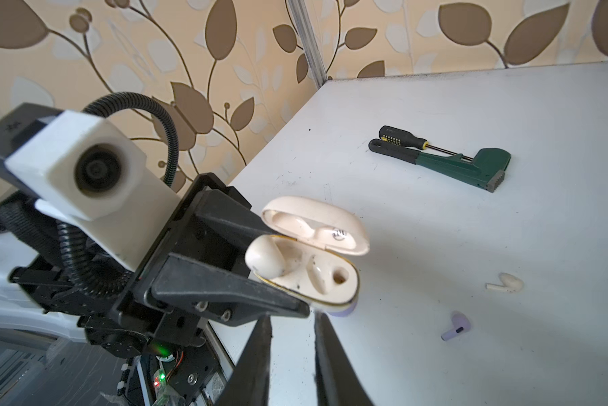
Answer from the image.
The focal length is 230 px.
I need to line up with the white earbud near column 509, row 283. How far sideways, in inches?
9.5 inches to the right
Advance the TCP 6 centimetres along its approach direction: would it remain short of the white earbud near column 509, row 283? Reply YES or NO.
YES
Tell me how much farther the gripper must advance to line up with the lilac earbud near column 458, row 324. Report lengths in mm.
About 104 millimetres
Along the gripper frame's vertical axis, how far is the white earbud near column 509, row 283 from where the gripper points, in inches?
4.0 inches down
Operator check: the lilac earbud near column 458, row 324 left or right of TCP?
Right
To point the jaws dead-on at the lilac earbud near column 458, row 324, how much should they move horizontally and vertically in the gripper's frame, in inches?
7.2 inches to the right, 5.4 inches down
